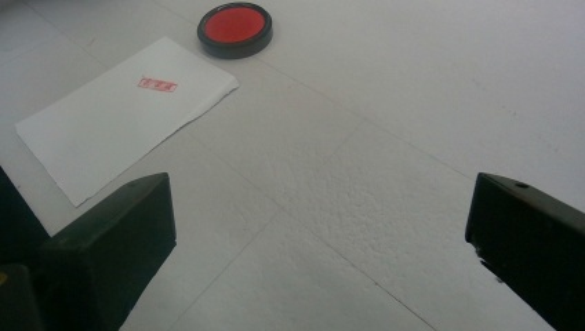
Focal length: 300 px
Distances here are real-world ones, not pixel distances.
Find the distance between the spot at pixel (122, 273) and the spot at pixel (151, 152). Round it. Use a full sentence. Taking depth into account, the spot at pixel (122, 273) and the spot at pixel (151, 152) are 17 cm apart.
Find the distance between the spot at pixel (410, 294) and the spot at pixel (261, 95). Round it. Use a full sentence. Taking depth into account, the spot at pixel (410, 294) and the spot at pixel (261, 95) are 17 cm apart.
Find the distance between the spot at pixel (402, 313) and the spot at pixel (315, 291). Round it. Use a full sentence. Taking depth into account, the spot at pixel (402, 313) and the spot at pixel (315, 291) are 5 cm apart.
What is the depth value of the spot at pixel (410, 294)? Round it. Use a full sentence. Seen from the camera, the spot at pixel (410, 294) lies at a depth of 16 cm.
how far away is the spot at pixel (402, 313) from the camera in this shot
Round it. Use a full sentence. By my estimate, the spot at pixel (402, 313) is 15 cm from the camera.
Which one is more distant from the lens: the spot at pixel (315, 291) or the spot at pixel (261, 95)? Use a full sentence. In this photo, of the spot at pixel (315, 291) and the spot at pixel (261, 95), the more distant one is the spot at pixel (261, 95).
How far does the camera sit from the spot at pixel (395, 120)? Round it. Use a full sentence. Looking through the camera, the spot at pixel (395, 120) is about 22 cm away.
